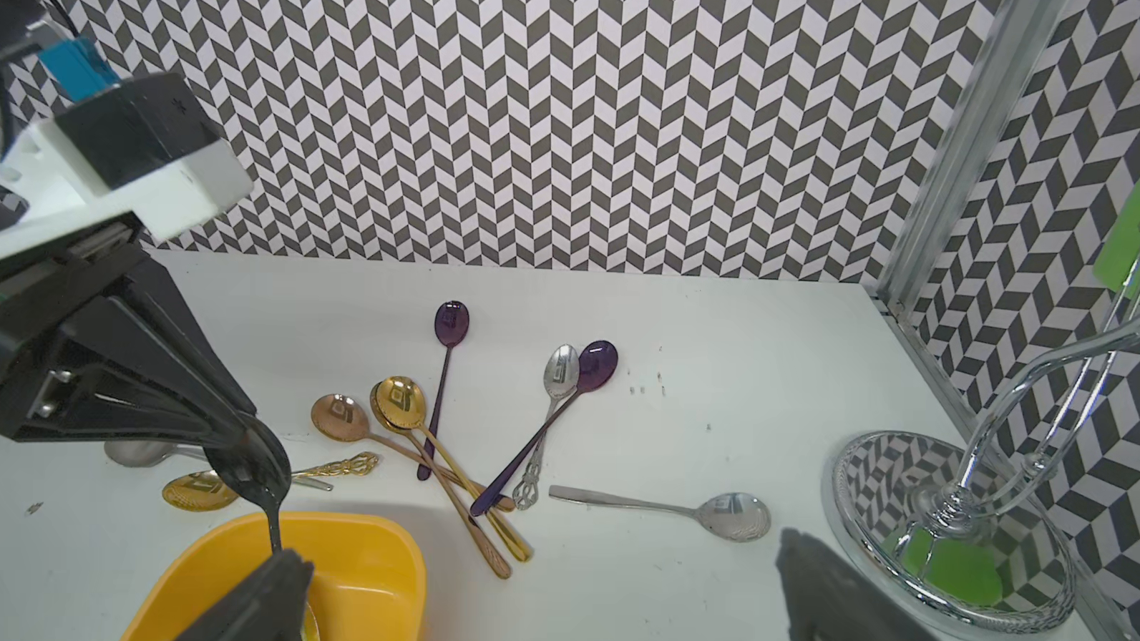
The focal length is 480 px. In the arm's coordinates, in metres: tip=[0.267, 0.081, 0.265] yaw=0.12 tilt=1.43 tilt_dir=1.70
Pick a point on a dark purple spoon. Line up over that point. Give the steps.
Dark purple spoon: pixel (600, 354)
Spot straight below the gripper: below the image
Offset right in the image ≈ 0.084 m
Offset up in the image ≈ 0.321 m
Image right, in the arm's axes = (cos(yaw), sin(yaw)) = (cos(0.12), sin(0.12)) = (0.993, 0.120)
Image up, in the arm's axes = (-sin(yaw), cos(yaw)) = (-0.120, 0.993)
Move = offset right * image right + offset up * image up = 0.084 * (0.993, 0.120) + 0.321 * (-0.120, 0.993) = (0.045, 0.329) m
Target = tip + move = (0.267, 0.081) + (0.045, 0.329) = (0.312, 0.410) m
Distance to move = sqrt(0.045^2 + 0.329^2) = 0.332 m
Already lined up (within 0.02 m)? 0.332 >= 0.02, so no
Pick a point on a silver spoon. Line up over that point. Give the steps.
Silver spoon: pixel (733, 515)
Spot straight below the gripper: below the image
Offset right in the image ≈ 0.164 m
Offset up in the image ≈ 0.166 m
Image right, in the arm's axes = (cos(yaw), sin(yaw)) = (cos(0.12), sin(0.12)) = (0.993, 0.120)
Image up, in the arm's axes = (-sin(yaw), cos(yaw)) = (-0.120, 0.993)
Move = offset right * image right + offset up * image up = 0.164 * (0.993, 0.120) + 0.166 * (-0.120, 0.993) = (0.143, 0.185) m
Target = tip + move = (0.267, 0.081) + (0.143, 0.185) = (0.410, 0.266) m
Distance to move = sqrt(0.143^2 + 0.185^2) = 0.234 m
Already lined up (within 0.02 m)? 0.234 >= 0.02, so no
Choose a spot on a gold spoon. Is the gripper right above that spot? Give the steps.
Gold spoon: pixel (338, 414)
Spot straight below the gripper: below the image
Offset right in the image ≈ -0.166 m
Offset up in the image ≈ 0.249 m
Image right, in the arm's axes = (cos(yaw), sin(yaw)) = (cos(0.12), sin(0.12)) = (0.993, 0.120)
Image up, in the arm's axes = (-sin(yaw), cos(yaw)) = (-0.120, 0.993)
Move = offset right * image right + offset up * image up = -0.166 * (0.993, 0.120) + 0.249 * (-0.120, 0.993) = (-0.195, 0.227) m
Target = tip + move = (0.267, 0.081) + (-0.195, 0.227) = (0.072, 0.308) m
Distance to move = sqrt((-0.195)^2 + 0.227^2) = 0.299 m
Lined up (within 0.02 m)? 0.299 >= 0.02, so no
